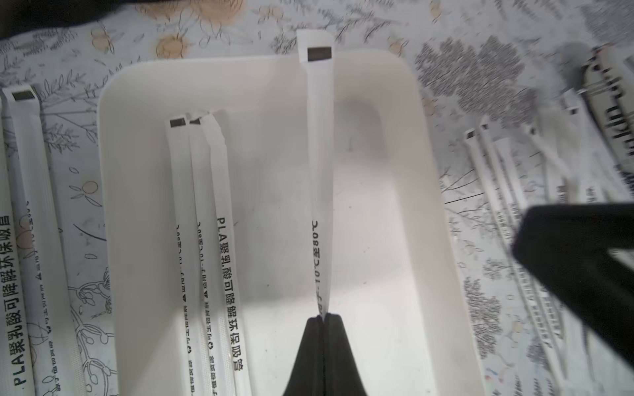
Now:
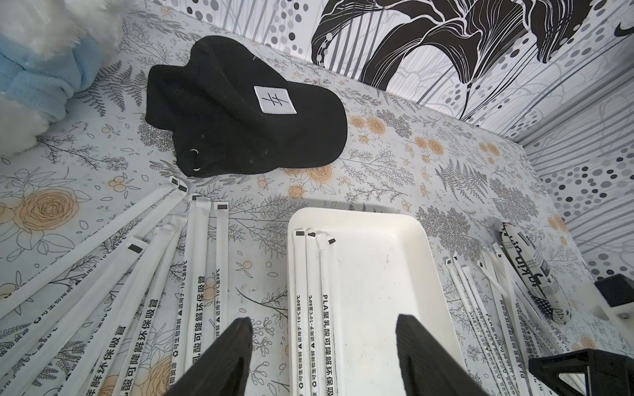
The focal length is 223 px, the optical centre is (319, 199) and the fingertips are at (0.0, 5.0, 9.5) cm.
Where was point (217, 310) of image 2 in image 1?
[37, 264]
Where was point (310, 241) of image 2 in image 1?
[196, 134]
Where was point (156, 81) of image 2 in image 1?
out of view
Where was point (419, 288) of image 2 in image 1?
[404, 186]
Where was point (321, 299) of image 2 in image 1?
[216, 225]
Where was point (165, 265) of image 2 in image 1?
out of view
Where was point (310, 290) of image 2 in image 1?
[199, 214]
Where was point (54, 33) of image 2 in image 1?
out of view
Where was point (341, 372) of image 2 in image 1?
[256, 324]
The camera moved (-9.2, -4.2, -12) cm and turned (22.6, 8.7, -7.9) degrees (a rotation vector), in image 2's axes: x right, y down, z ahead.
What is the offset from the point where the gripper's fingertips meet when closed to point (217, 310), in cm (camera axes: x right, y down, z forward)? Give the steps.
In image 1: (37, 264)
Lens distortion: small
With the camera's turn undone = (37, 264) rotated by (-22.6, -8.7, 7.9) degrees = (-179, 348)
Shift in x = -179 − 217 = -396 px
Pixels from centre = -179 − 319 = -498 px
Depth = (focal length × move right − pixels from centre × move ahead) / shift = (223 × (-9.2) − (-498) × (-12)) / (-396) = (-2051.6 − 5976) / (-396) = -8027.6 / (-396) = 20.3 cm
Right of the camera ≈ -9.4 cm
Down from the camera ≈ 9.5 cm
Offset = (right, down, depth) − fingertips = (-9.4, 9.5, 20.3) − (0.0, 5.0, 9.5) = (-9.4, 4.5, 10.8) cm
Is that point where the fingertips would close? no
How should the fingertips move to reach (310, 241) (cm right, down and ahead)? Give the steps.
In image 1: (196, 134)
Lens distortion: small
With the camera's turn undone = (196, 134) rotated by (-22.6, -8.7, 7.9) degrees = (160, 202)
Shift in x = 160 − 310 = -150 px
Pixels from centre = 160 − 319 = -159 px
Depth = (focal length × move right − pixels from centre × move ahead) / shift = (223 × (-9.2) − (-159) × (-12)) / (-150) = (-2051.6 − 1908) / (-150) = -3959.6 / (-150) = 26.4 cm
Right of the camera ≈ -1.1 cm
Down from the camera ≈ 4.7 cm
Offset = (right, down, depth) − fingertips = (-1.1, 4.7, 26.4) − (0.0, 5.0, 9.5) = (-1.1, -0.3, 16.9) cm
Is that point where the fingertips would close? no
